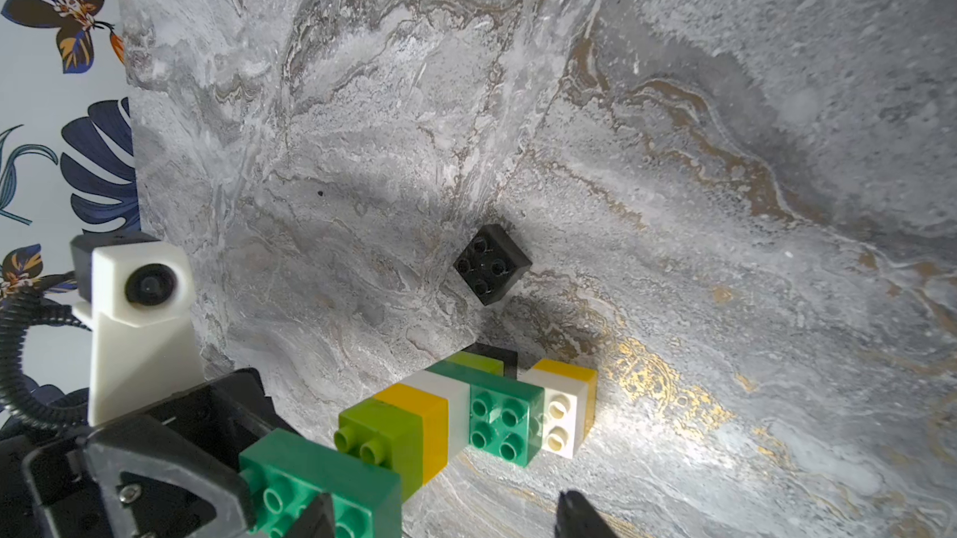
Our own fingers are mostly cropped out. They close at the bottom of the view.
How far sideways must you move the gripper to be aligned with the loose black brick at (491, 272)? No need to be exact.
2 centimeters to the right
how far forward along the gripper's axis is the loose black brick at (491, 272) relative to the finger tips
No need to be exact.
14 centimeters
